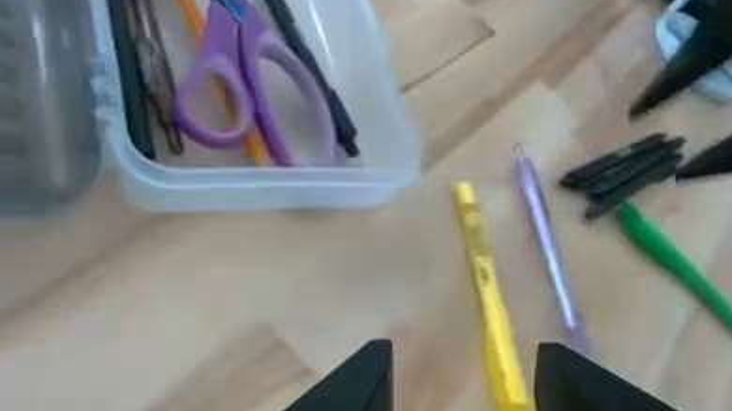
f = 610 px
Operator: Sighting down the gripper, is the purple pen at pixel (524,167) within 3 cm of that line?
Robot: no
Operator: Q: Based on the wrist camera image, which vertical direction must the end effector shift to point directly at the orange pencil at pixel (252,143)?
Robot: up
Operator: For the TCP to reach the black pen at pixel (344,126), what translation is needed in the TCP frame in cm?
Robot: left: 4.5, up: 1.5, forward: 21.8
Operator: The scissors at pixel (241,42) right of the gripper?
Robot: no
Operator: What left-right shift would put the TCP in line with the yellow pencil at pixel (503,368) in cm?
Robot: right: 3.4
